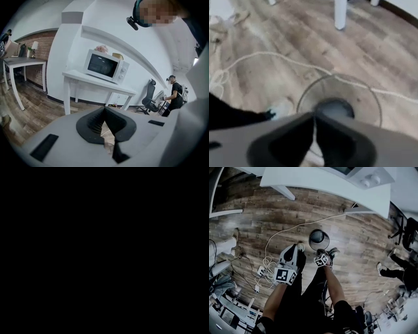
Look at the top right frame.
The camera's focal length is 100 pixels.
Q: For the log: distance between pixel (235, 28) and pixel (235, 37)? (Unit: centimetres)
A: 21.8 centimetres.
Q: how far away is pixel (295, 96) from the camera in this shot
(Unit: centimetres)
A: 60.0 centimetres.
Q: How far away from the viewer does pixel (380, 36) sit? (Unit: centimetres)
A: 63.0 centimetres.
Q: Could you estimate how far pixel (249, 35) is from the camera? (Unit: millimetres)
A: 865 millimetres.
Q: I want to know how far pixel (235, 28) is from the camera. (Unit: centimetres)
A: 97.7 centimetres.
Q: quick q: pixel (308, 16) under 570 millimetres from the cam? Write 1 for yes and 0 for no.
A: 0
